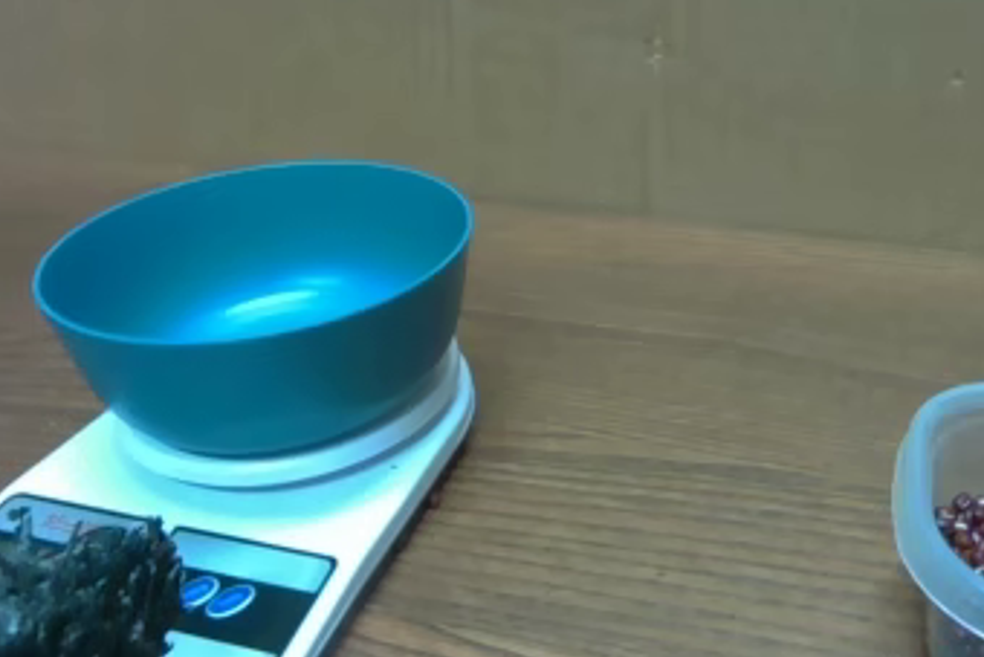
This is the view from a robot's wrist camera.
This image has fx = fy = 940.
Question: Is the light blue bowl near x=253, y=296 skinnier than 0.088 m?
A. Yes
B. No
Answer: B. No

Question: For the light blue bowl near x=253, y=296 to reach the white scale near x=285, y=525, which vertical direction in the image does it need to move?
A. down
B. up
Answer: A. down

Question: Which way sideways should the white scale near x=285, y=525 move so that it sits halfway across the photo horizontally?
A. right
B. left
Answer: A. right

